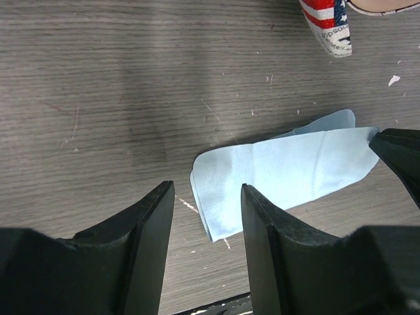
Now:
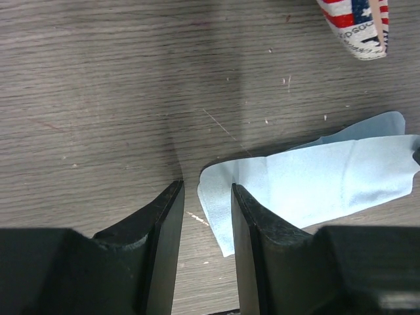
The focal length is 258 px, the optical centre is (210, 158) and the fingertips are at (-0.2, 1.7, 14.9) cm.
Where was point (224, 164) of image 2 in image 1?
[216, 151]
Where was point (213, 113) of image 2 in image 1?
[209, 103]
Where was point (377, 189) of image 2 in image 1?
[340, 176]
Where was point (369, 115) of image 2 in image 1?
[329, 111]
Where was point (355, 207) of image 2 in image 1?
[321, 193]
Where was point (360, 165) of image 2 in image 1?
[329, 154]
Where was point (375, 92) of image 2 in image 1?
[334, 93]
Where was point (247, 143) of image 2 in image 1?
[235, 132]
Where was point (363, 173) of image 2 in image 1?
[330, 162]
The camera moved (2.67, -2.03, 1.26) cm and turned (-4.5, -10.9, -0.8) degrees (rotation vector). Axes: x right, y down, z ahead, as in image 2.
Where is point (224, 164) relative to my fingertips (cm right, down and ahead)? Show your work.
Match in image 1: (216, 151)
Lens distortion: small
Without the rotation = (216, 151) rotated by (4.5, 10.9, 0.8) degrees = (266, 131)
Disparity in x = 266 - 224 = 42 px
Pixels from centre = 266 - 210 = 56 px
Depth = (focal length × move right - pixels from centre × move ahead) / disparity = (258 × 2.67 - 56 × 1.26) / 42 = (688.86 - 70.56) / 42 = 618.3 / 42 = 14.7 cm
Right of the camera = (x - centre x) × depth / focal length = (224 - 210) × 14.7 / 258 = 0.8 cm
Down from the camera = (y - centre y) × depth / focal length = (164 - 158) × 14.7 / 258 = 0.3 cm
From the fingertips = (right, down, depth) - fingertips = (0.8, 0.3, 14.7) - (-0.2, 1.7, 14.9) = (1.0, -1.4, -0.2) cm
Between the fingers? maybe
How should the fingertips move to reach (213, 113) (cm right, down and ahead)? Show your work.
Match in image 1: (209, 103)
Lens distortion: small
Without the rotation = (209, 103) rotated by (4.5, 10.9, 0.8) degrees = (260, 80)
Disparity in x = 260 - 213 = 47 px
Pixels from centre = 260 - 210 = 50 px
Depth = (focal length × move right - pixels from centre × move ahead) / disparity = (258 × 2.67 - 50 × 1.26) / 47 = (688.86 - 63) / 47 = 625.86 / 47 = 13.3 cm
Right of the camera = (x - centre x) × depth / focal length = (213 - 210) × 13.3 / 258 = 0.2 cm
Down from the camera = (y - centre y) × depth / focal length = (113 - 158) × 13.3 / 258 = -2.3 cm
From the fingertips = (right, down, depth) - fingertips = (0.2, -2.3, 13.3) - (-0.2, 1.7, 14.9) = (0.4, -4.0, -1.6) cm
Between the fingers? no
